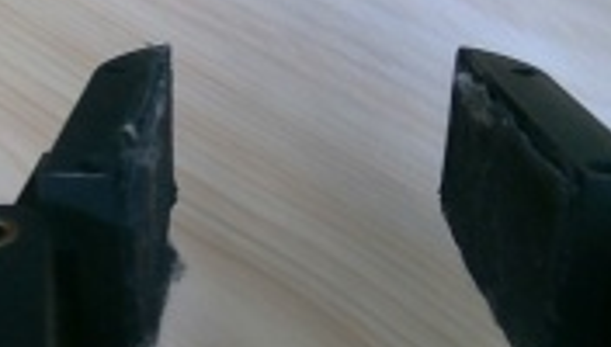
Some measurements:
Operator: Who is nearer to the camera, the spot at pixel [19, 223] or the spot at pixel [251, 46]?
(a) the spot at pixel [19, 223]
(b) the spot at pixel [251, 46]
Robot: a
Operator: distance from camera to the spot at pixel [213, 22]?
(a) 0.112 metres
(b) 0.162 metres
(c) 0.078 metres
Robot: b
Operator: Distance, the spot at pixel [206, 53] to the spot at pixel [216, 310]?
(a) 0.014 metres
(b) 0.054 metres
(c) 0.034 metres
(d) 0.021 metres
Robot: b
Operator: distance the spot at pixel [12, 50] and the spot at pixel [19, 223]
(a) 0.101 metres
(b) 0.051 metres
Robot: a
